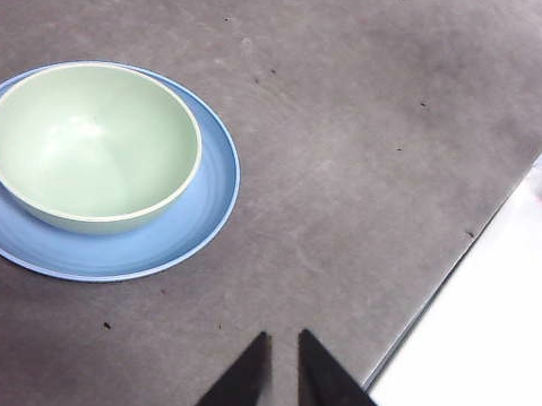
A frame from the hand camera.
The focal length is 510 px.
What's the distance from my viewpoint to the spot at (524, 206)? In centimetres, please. 50 cm
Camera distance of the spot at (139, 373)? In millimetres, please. 329 mm
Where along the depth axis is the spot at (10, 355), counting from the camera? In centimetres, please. 32 cm
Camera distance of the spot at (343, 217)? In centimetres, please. 44 cm
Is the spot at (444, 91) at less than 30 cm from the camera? no
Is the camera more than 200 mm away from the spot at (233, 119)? yes
